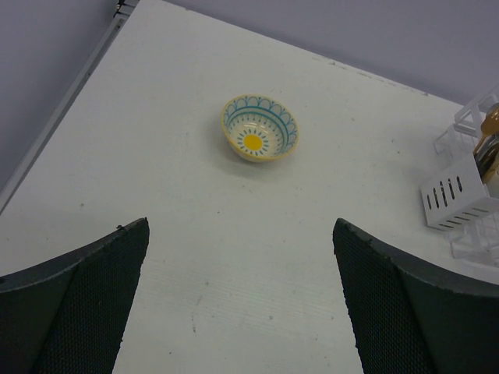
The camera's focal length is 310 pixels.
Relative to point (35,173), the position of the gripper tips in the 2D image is lower.
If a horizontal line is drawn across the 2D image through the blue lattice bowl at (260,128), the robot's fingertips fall below it.
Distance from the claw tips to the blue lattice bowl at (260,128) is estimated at 384 millimetres.
